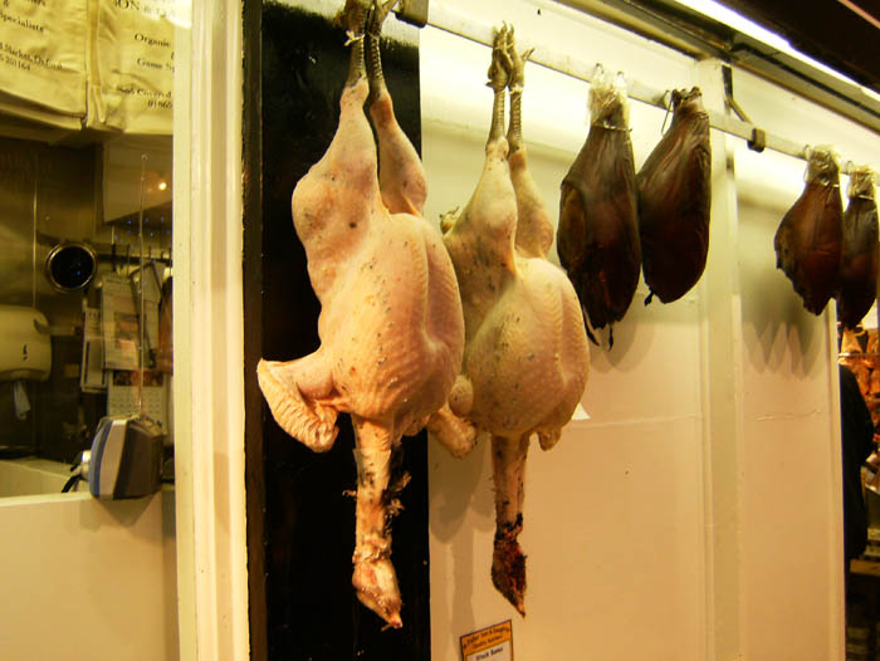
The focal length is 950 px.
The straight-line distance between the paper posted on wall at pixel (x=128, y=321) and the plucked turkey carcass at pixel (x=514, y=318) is 1.44 m.
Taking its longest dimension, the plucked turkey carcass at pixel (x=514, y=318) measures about 1.03 m.
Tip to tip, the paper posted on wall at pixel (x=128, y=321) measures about 0.25 m.
